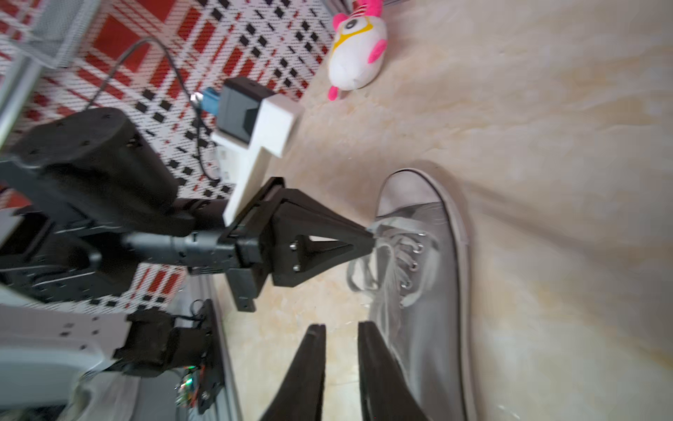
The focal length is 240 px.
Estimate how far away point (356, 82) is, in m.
0.420
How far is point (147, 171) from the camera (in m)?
0.157
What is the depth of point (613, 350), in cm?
15.0
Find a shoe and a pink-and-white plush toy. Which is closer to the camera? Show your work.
Shoe: at (419, 285), depth ~ 19.8 cm
Pink-and-white plush toy: at (361, 40), depth ~ 38.2 cm
Comparison: 19.8 < 38.2
Closer to the camera: shoe
